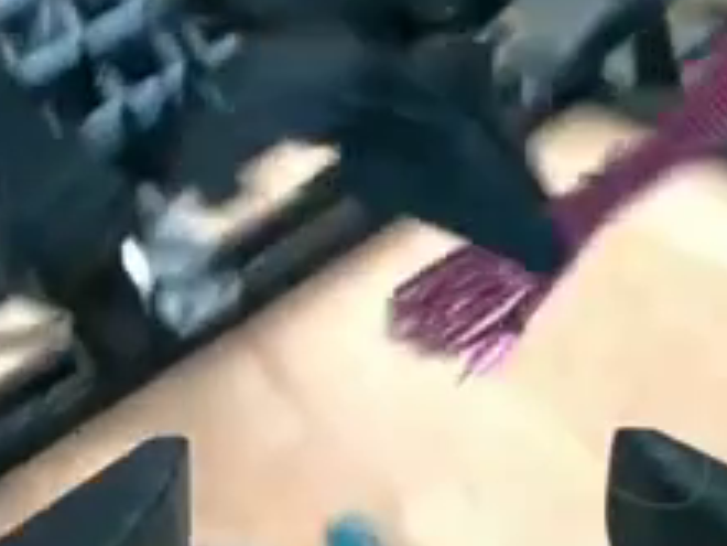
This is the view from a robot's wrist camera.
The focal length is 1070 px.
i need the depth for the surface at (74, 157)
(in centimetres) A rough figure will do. 61
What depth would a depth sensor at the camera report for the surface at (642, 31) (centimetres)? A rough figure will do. 79
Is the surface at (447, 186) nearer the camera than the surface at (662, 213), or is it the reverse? surface at (447, 186)
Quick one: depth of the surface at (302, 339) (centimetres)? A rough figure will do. 68
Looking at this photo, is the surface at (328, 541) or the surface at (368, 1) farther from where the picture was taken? surface at (328, 541)
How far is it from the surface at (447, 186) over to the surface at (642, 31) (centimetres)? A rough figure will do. 50
